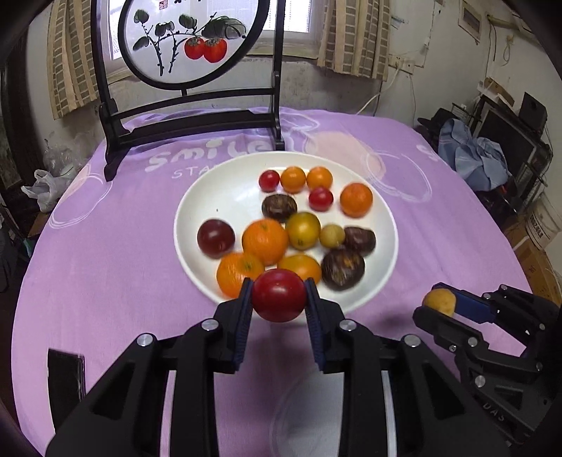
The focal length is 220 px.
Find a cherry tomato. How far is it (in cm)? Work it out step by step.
Pixel: (278, 292)
Edges: (252, 295), (306, 295)
Apparent size = 306 - 252 = 54 px
True size ~ 2.7 cm
Distance = focal length * true size / apparent size = 220 * 2.7 / 54 = 11.0 cm
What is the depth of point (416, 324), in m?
0.118
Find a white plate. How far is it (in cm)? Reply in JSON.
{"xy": [229, 194], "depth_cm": 28.5}
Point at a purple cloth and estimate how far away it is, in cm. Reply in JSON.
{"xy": [106, 278], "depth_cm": 19.5}
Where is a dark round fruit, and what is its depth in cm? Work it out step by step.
Pixel: (215, 235)
Edges: (202, 251), (228, 224)
Apparent size = sqrt((228 - 202)**2 + (251 - 224)**2) = 37 px
True size ~ 3.7 cm
Distance = focal length * true size / apparent size = 220 * 3.7 / 37 = 22.0 cm
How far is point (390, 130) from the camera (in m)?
0.470
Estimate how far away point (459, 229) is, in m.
0.274
